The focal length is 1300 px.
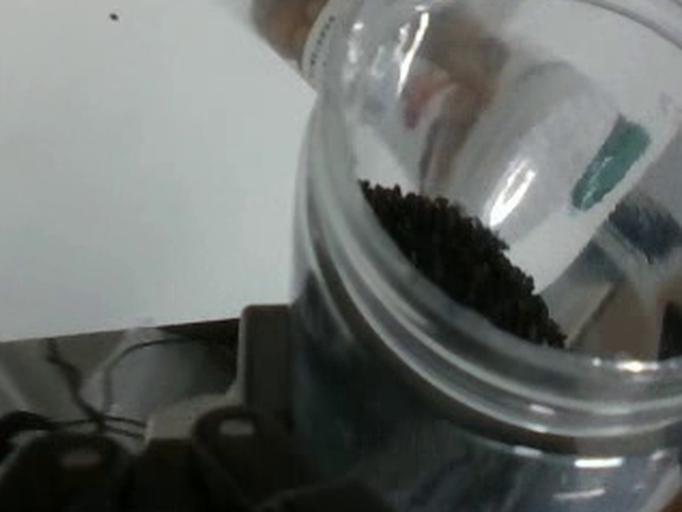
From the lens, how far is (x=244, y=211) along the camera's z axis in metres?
0.57

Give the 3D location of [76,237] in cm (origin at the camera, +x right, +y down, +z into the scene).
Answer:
(-10.2, -0.7, 49.6)

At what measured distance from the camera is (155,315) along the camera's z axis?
58.2 cm

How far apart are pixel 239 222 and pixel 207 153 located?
6.2 cm

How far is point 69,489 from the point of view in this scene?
13.2cm

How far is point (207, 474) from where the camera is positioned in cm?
13.7

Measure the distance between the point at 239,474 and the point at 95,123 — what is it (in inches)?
13.36

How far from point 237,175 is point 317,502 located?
43.2cm

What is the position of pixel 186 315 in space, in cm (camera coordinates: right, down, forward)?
(-7.2, 2.8, 60.2)

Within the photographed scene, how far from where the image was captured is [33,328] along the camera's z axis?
0.52 metres

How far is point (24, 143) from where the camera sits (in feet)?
1.43

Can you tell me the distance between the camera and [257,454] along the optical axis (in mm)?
137

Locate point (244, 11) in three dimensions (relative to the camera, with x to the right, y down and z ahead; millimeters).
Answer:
(-35, -89, 471)

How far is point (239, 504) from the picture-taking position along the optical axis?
0.420 ft

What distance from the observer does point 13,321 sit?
50.6 centimetres

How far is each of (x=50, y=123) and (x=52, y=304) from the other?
10.3cm
